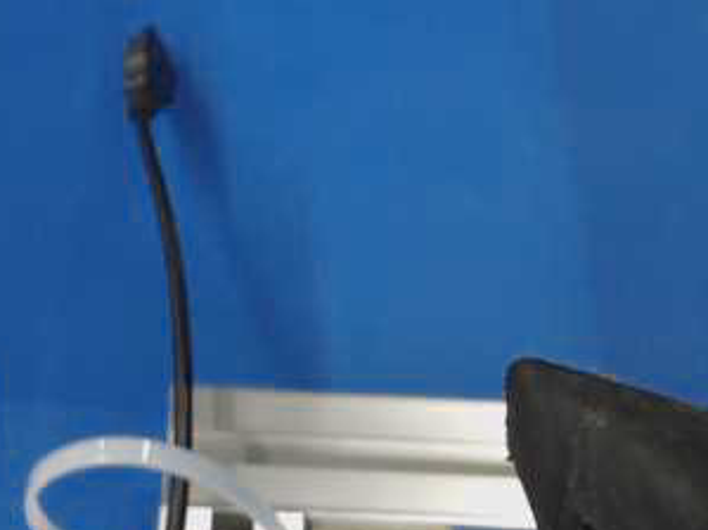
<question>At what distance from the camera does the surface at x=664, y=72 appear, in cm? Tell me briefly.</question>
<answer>It's 42.3 cm away.</answer>
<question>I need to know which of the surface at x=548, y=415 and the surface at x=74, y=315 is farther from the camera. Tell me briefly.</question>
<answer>That would be the surface at x=74, y=315.</answer>
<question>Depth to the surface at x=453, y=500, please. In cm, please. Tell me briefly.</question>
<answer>Somewhere near 30.0 cm.</answer>
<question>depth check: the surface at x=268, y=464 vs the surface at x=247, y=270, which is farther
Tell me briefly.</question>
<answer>That would be the surface at x=247, y=270.</answer>
